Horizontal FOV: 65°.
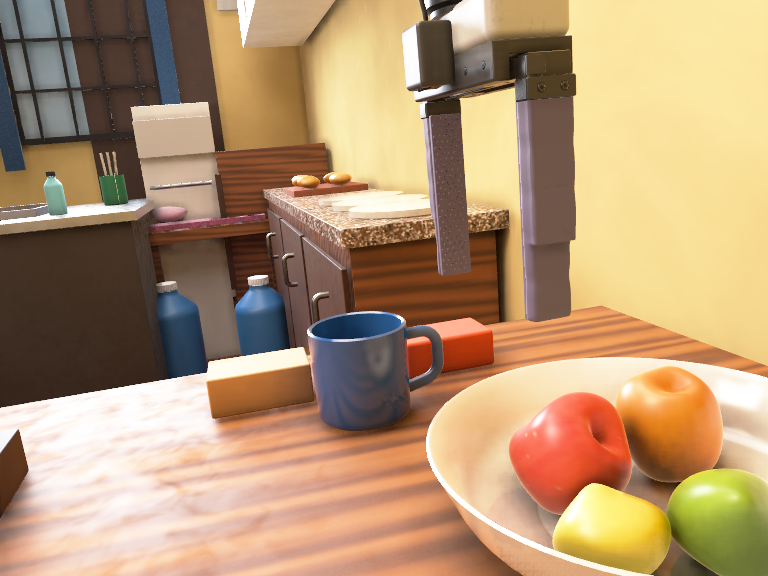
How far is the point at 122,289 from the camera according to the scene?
246.6cm

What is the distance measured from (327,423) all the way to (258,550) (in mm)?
167

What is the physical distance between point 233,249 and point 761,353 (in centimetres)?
273.2

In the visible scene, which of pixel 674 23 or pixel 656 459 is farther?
pixel 674 23

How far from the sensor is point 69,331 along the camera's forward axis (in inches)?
96.17

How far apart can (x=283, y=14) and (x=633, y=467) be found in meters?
2.652

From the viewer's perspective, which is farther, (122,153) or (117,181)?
(122,153)

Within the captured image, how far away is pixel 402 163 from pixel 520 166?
5.566ft

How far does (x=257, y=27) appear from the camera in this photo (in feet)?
9.345

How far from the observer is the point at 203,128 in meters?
3.043

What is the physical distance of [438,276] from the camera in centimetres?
131.1

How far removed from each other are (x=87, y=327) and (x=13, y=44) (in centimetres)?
184.8

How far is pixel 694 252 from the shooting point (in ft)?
2.615

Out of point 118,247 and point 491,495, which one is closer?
point 491,495

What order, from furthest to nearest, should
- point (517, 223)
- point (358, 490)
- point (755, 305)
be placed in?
point (517, 223), point (755, 305), point (358, 490)

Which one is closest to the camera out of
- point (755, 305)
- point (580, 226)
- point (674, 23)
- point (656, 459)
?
point (656, 459)

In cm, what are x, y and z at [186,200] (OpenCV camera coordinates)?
(-102.4, -45.4, 312.5)

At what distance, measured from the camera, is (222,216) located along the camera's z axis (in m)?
3.083

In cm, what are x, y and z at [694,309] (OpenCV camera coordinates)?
(41.8, 2.9, 81.2)

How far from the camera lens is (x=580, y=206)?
103.5 cm

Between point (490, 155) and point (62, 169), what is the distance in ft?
9.737

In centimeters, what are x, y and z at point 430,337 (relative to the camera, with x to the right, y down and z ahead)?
(4.3, 4.6, 56.2)

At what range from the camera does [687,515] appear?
11.97 inches
